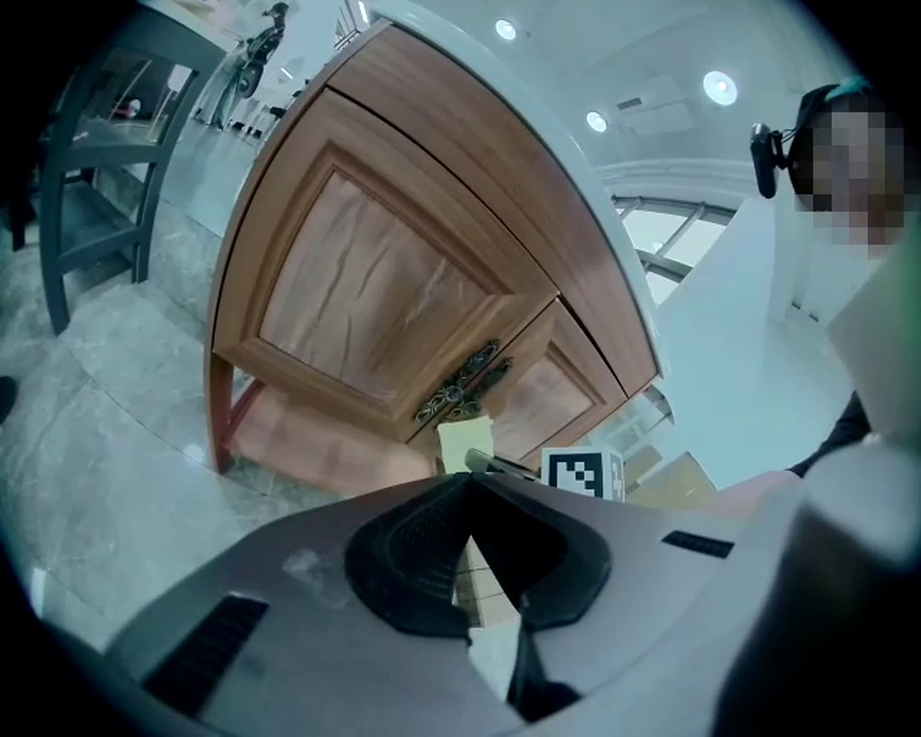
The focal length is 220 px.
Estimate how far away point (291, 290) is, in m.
0.164
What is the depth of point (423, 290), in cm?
18.8
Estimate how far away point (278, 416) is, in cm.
38.9
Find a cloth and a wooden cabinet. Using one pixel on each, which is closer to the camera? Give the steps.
Cloth: pixel (464, 445), depth ≈ 30.4 cm
Wooden cabinet: pixel (376, 290), depth ≈ 18.1 cm
Comparison: 18.1 < 30.4
Closer to the camera: wooden cabinet
